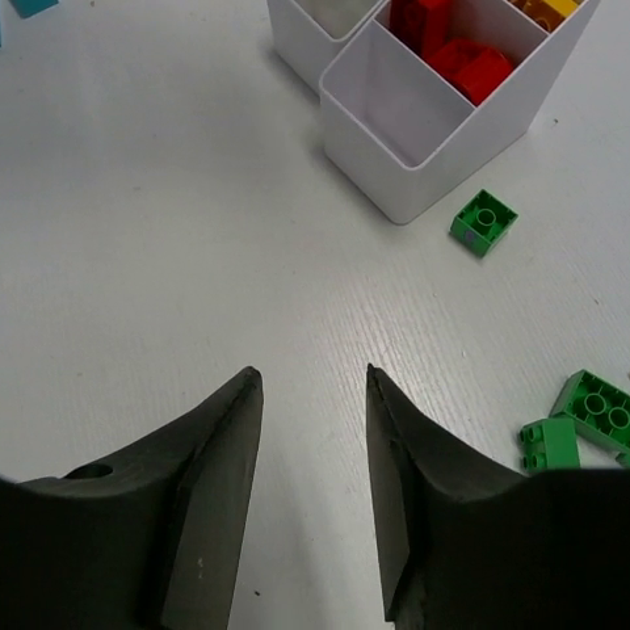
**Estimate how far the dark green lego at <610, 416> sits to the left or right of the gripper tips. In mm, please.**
right: 180

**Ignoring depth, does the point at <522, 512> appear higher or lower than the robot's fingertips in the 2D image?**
lower

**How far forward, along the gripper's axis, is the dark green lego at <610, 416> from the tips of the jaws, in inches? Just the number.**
3.0

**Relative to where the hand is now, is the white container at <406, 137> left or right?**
right

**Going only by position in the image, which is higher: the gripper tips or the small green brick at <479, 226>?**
the small green brick at <479, 226>

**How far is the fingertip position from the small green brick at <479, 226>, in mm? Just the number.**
247

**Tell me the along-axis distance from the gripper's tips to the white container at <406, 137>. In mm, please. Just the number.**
261

